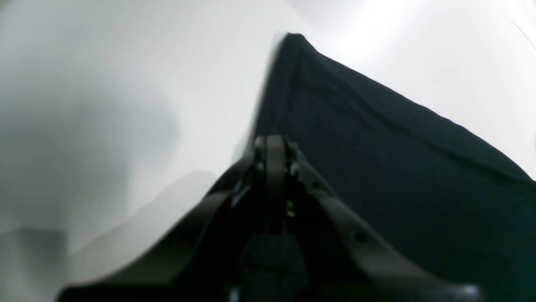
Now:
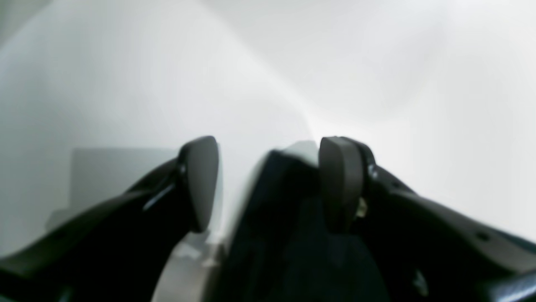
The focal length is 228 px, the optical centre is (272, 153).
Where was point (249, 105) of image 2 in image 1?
[274, 15]
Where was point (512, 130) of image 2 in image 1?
[406, 49]
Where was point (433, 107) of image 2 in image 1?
[367, 32]
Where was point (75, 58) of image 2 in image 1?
out of view
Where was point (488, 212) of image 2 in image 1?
[400, 85]
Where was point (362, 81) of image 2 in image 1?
[331, 14]
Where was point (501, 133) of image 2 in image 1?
[401, 50]
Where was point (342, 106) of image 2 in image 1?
[322, 24]
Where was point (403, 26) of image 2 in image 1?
out of view
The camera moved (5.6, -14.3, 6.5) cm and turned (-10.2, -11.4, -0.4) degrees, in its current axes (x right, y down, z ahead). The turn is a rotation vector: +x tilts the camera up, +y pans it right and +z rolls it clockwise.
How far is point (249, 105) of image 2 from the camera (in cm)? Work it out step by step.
In image 1: (274, 15)
Lens distortion: small
Corrected for the turn = (274, 15) rotated by (10.2, 11.4, 0.4) degrees = (325, -52)
Shift in y = -52 − 105 = -157 px
Pixels from centre = -52 − 153 = -205 px
Depth = (focal length × move down − pixels from centre × move ahead) / shift = (228 × (-14.3) − (-205) × 6.5) / (-157) = (-3260.4 − (-1332.5)) / (-157) = -1927.9 / (-157) = 12.3 cm
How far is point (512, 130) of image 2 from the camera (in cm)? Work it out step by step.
In image 1: (406, 49)
Lens distortion: too large to triangulate
Depth by eye ≈ 13.2 cm
